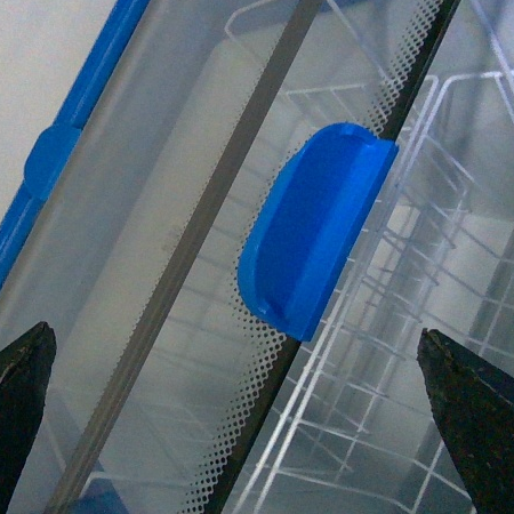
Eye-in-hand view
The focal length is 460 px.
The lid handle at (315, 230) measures 3.7 cm across.
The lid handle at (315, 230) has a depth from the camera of 17.0 cm.
